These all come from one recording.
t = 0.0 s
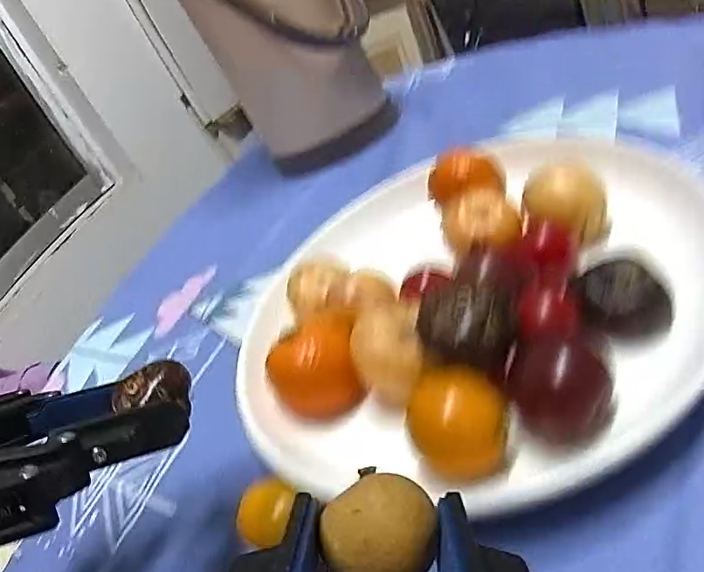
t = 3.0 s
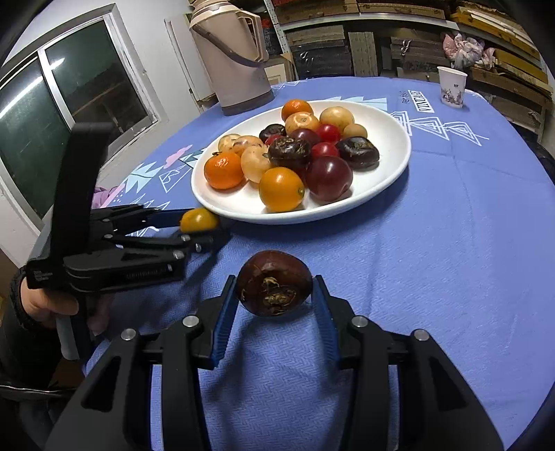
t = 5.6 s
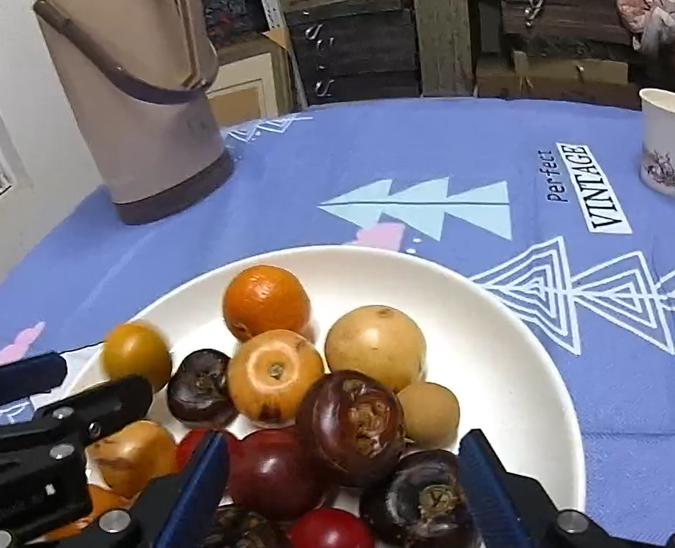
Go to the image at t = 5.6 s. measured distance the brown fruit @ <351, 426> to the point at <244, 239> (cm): 24.7
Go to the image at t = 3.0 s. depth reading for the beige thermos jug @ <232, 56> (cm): 37.3
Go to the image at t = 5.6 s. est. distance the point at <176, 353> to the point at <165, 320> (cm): 2.1
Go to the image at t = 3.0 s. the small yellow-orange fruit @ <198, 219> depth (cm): 17.5
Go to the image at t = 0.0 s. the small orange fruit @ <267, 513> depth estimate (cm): 19.3
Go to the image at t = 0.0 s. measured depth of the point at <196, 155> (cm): 161.8
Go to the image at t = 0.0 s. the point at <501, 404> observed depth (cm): 18.4
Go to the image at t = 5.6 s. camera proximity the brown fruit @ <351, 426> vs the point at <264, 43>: brown fruit @ <351, 426>
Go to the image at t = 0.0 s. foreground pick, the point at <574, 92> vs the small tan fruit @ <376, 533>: small tan fruit @ <376, 533>
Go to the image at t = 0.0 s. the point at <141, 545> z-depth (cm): 25.6
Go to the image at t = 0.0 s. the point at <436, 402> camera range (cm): 18.4
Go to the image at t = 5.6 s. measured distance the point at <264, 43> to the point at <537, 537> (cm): 138.3
